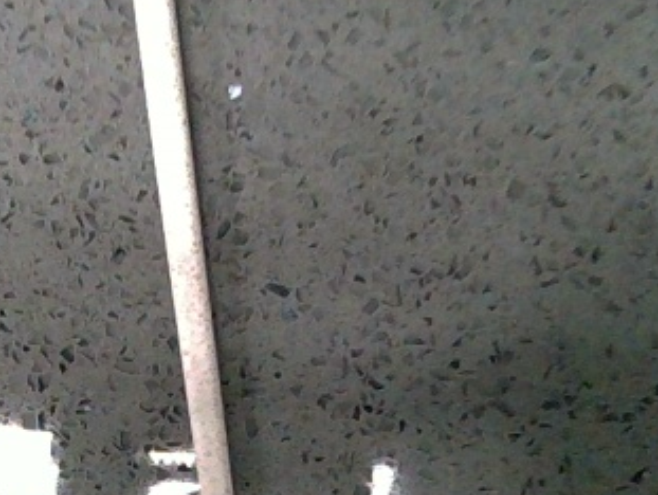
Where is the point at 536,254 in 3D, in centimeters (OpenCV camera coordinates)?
(3.5, 0.2, 15.2)

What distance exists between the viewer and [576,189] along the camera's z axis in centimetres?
15.2

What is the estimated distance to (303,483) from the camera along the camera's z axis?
150 mm

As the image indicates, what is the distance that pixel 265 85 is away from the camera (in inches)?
5.88

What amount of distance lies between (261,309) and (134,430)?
0.105 ft

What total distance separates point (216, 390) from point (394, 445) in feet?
0.109

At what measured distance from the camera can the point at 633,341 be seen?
15.3 cm

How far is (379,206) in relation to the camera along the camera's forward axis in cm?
15.1

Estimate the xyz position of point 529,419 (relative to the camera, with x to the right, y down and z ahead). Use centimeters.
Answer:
(3.5, 3.1, 15.2)

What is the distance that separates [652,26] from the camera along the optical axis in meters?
0.153

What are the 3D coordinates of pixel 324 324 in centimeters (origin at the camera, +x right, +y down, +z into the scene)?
(-0.1, 1.4, 15.0)

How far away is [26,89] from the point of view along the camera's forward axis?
0.147 metres

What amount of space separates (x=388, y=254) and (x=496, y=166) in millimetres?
24

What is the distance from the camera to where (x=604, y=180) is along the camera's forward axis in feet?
0.501

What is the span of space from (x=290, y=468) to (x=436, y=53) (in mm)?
77

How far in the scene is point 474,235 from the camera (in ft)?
0.497

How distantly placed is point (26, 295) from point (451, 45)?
0.284ft

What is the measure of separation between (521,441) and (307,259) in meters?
0.050
